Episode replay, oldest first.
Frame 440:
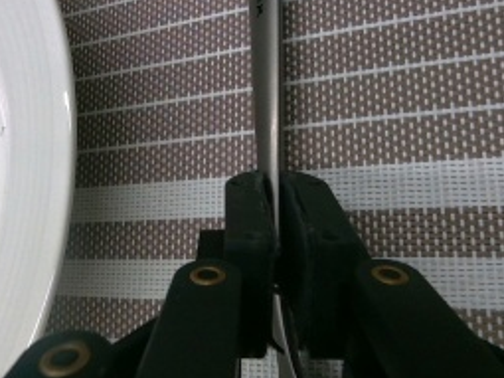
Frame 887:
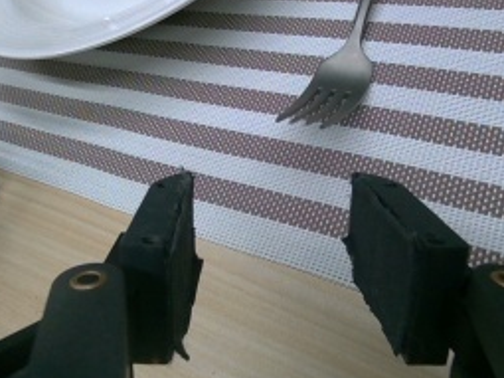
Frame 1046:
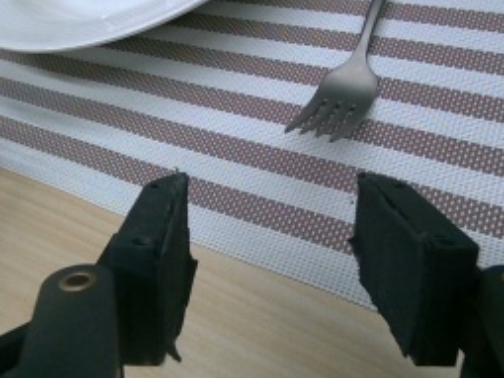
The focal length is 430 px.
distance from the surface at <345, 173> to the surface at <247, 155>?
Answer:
Measured in 3D, the distance from the surface at <345, 173> to the surface at <247, 155> is 4.0 centimeters.
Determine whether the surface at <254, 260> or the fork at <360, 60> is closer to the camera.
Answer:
When the surface at <254, 260> and the fork at <360, 60> are compared by distance to the camera, the closer is the surface at <254, 260>.
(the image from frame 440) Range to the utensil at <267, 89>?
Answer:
The camera sees the utensil at <267, 89> at a depth of 11.3 centimeters.
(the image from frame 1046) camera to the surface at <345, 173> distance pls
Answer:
From where the picture was taken, the surface at <345, 173> is about 16.3 centimeters away.
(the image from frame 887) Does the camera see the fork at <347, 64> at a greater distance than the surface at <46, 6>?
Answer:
no
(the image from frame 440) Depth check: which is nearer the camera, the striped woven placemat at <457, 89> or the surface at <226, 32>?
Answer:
Measured from the camera, the closer of the striped woven placemat at <457, 89> and the surface at <226, 32> is the striped woven placemat at <457, 89>.
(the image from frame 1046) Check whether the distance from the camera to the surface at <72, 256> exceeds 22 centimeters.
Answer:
no
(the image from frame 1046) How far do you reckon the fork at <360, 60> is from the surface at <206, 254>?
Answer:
As the crow flies, the fork at <360, 60> to the surface at <206, 254> is 10.4 centimeters.
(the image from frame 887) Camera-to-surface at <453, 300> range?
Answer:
The camera is separated from the surface at <453, 300> by 7.3 centimeters.
